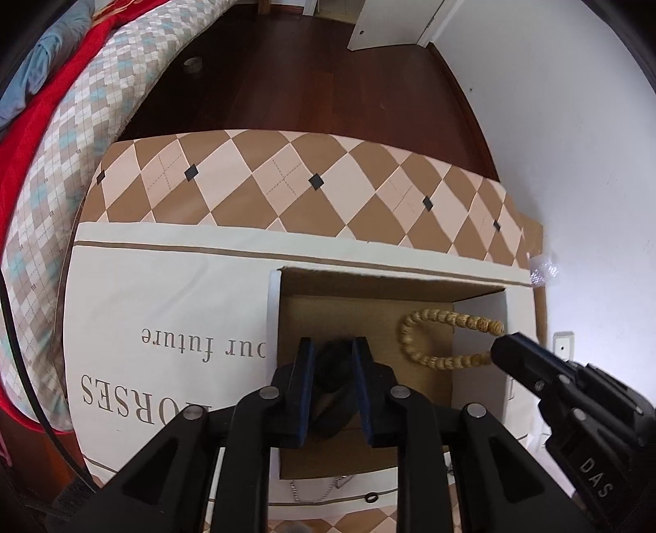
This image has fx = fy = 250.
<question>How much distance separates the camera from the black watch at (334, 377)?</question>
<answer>~7.0 inches</answer>
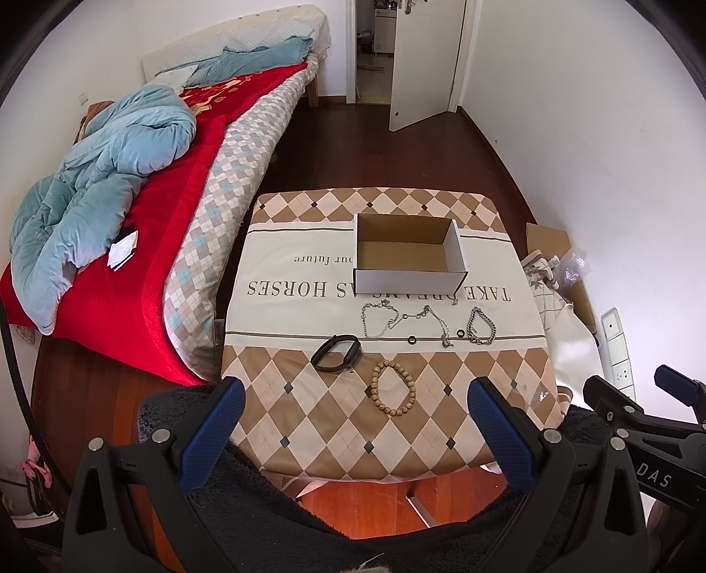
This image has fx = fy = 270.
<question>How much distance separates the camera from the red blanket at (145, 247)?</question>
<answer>~17.6 inches</answer>
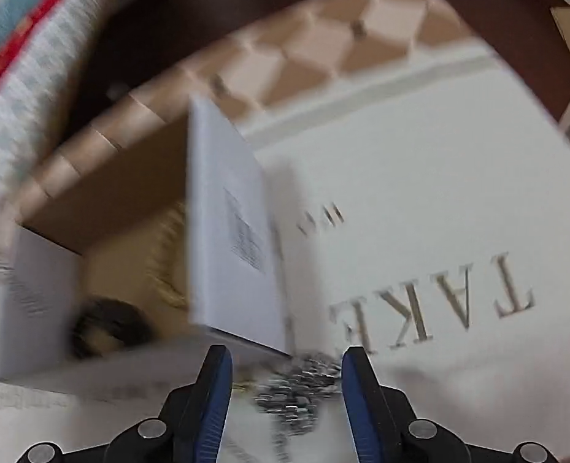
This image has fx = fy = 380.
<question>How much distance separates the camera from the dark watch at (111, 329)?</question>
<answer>~7.9 inches</answer>
